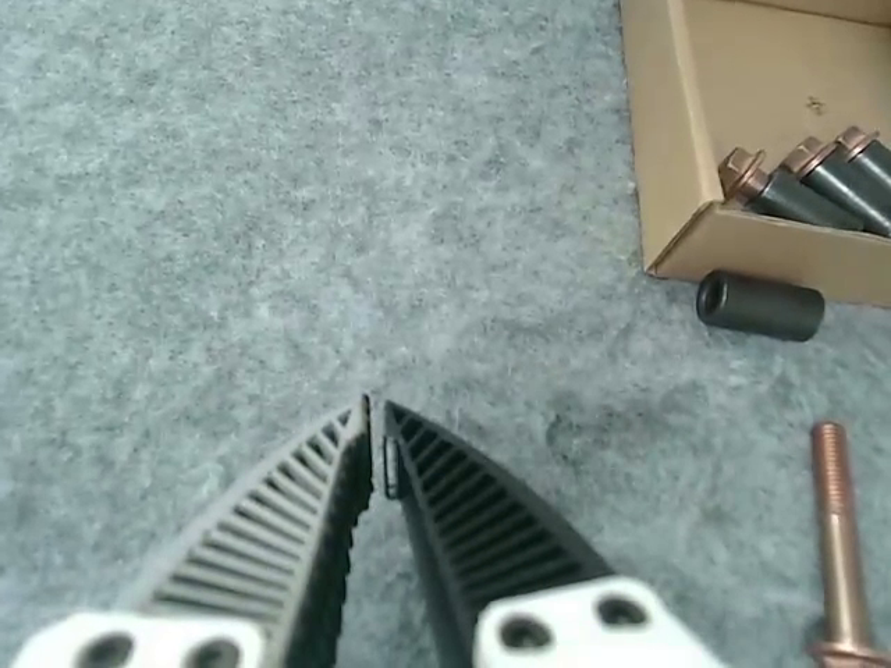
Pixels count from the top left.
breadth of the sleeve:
17 mm
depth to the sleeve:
191 mm
